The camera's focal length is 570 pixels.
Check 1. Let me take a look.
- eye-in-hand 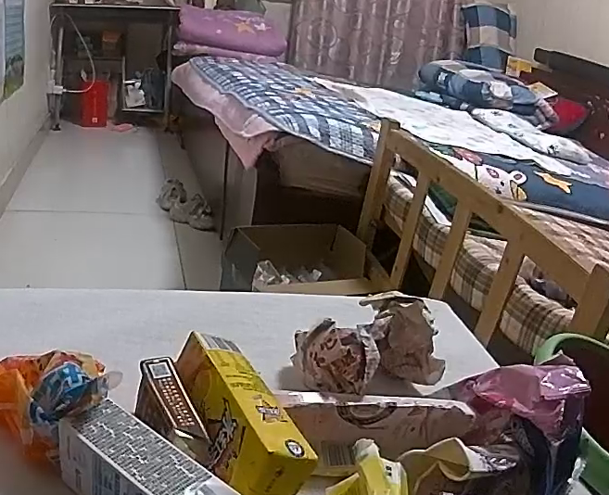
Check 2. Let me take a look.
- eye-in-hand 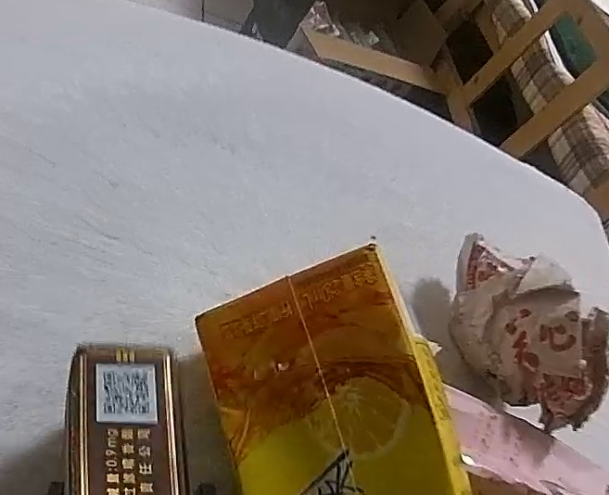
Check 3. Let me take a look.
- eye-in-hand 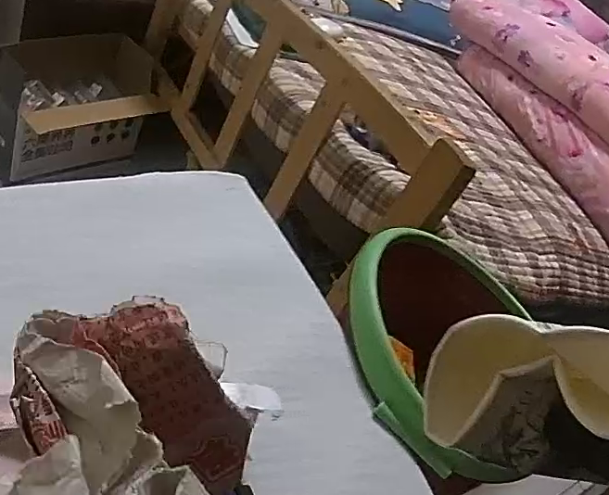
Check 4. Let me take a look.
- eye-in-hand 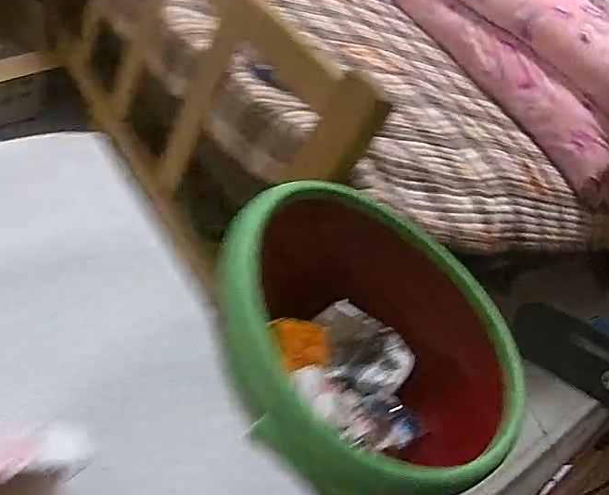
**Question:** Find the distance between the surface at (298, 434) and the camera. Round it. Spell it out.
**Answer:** thirty centimetres

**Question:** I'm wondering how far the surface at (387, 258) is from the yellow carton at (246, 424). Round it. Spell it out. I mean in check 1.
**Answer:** one hundred four centimetres

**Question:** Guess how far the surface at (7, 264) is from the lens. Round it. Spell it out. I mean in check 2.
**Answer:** sixteen centimetres

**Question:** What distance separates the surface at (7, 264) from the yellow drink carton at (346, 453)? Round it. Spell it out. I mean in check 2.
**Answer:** eleven centimetres

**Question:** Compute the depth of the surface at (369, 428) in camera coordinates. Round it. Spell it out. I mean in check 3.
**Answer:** thirty-nine centimetres

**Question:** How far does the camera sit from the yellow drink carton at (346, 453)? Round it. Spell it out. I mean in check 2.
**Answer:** thirteen centimetres

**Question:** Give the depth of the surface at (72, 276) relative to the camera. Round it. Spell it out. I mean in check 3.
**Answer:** thirty-seven centimetres

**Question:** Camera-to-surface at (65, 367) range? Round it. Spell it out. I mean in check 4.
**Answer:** twenty-eight centimetres

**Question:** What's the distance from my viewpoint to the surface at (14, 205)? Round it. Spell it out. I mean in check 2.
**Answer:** seventeen centimetres

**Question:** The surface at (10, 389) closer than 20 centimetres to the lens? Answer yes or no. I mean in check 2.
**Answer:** yes

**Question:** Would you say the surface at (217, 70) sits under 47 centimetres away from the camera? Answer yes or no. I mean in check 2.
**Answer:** yes

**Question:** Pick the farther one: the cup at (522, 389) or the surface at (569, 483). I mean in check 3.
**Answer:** the surface at (569, 483)

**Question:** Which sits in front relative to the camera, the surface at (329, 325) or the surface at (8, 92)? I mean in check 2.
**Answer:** the surface at (329, 325)

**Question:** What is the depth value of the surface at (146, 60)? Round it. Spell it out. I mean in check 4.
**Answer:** seventy-three centimetres

